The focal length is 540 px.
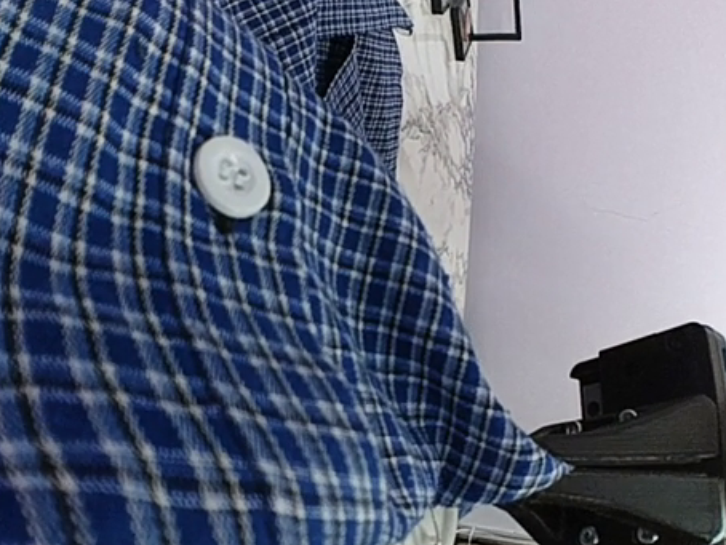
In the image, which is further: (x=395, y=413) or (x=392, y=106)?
(x=392, y=106)

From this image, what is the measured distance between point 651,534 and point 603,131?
0.721 meters

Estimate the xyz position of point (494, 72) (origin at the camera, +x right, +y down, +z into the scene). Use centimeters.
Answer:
(20.3, -31.1, 78.3)

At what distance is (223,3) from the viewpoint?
0.505 ft

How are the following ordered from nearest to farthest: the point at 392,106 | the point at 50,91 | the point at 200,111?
the point at 50,91
the point at 200,111
the point at 392,106

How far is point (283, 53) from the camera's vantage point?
0.172 meters

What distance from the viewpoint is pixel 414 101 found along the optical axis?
0.455 meters

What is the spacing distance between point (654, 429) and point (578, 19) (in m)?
0.784

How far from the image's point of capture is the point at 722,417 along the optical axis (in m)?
0.138

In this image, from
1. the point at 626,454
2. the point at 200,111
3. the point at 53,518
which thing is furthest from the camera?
the point at 626,454

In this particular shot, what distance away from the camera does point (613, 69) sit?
0.722m

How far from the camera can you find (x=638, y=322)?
74.1 centimetres

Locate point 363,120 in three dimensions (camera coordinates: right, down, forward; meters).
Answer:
(0.000, -0.093, 0.323)

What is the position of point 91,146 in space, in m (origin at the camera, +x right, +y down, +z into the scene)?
(-0.031, -0.015, 0.056)

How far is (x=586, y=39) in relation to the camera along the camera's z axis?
730 millimetres

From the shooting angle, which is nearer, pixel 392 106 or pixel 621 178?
pixel 392 106

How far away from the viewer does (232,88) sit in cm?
8.0

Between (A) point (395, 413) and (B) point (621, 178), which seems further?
(B) point (621, 178)

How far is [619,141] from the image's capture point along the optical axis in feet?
2.391

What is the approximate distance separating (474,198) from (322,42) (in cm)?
58.5

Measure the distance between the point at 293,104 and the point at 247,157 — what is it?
2.3 cm

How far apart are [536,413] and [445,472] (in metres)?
0.770
